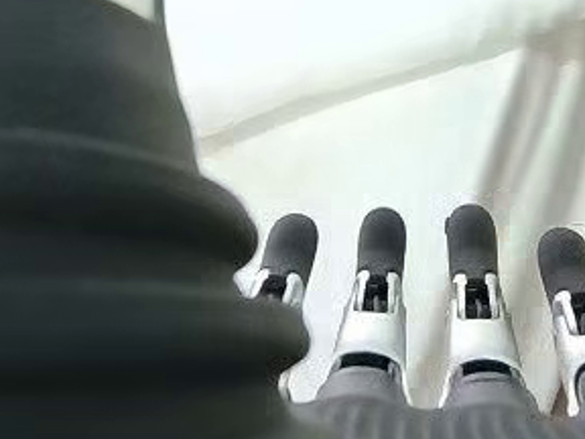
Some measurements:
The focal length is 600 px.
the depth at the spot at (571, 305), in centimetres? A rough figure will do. 14
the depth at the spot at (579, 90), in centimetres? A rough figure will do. 50
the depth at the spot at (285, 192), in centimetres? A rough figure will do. 84
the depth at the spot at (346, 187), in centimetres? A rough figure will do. 70
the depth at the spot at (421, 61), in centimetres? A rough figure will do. 56
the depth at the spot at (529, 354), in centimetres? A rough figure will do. 62
